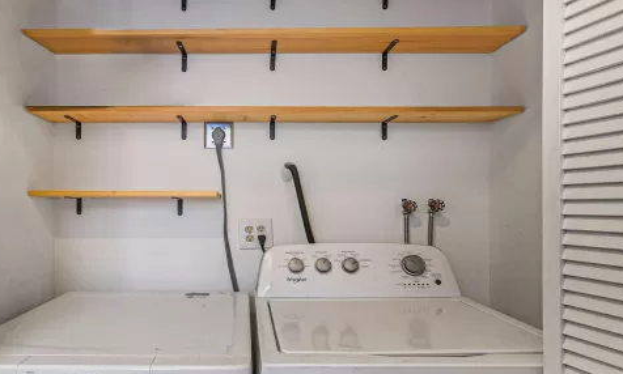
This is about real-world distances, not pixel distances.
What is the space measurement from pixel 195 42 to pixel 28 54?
608 millimetres

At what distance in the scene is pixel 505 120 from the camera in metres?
1.82

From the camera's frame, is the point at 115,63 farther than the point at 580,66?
Yes

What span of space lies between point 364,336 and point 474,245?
925 mm

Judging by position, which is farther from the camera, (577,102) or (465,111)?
(465,111)

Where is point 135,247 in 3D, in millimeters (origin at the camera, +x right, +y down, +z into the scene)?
(-719, 248, 1687)

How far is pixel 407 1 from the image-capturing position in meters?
1.86

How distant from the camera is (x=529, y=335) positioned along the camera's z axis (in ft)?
4.00

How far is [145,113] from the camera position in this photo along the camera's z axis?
1510mm

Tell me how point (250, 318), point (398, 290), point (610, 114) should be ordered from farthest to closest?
point (398, 290)
point (250, 318)
point (610, 114)

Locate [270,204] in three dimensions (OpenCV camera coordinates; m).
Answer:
(-0.18, 0.07, 1.77)

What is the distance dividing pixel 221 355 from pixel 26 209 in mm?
986

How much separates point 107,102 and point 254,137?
0.61 metres

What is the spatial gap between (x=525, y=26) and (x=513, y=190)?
0.57 metres

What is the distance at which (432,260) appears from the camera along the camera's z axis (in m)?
1.70

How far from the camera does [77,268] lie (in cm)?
164

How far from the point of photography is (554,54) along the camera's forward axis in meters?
0.95

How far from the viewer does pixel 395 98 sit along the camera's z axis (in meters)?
1.84

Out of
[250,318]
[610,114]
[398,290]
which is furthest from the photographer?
[398,290]

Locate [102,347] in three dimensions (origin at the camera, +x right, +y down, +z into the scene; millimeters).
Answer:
(-500, 384, 968)

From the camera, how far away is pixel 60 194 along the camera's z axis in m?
1.43

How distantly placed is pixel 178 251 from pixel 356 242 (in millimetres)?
718

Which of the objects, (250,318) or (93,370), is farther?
(250,318)
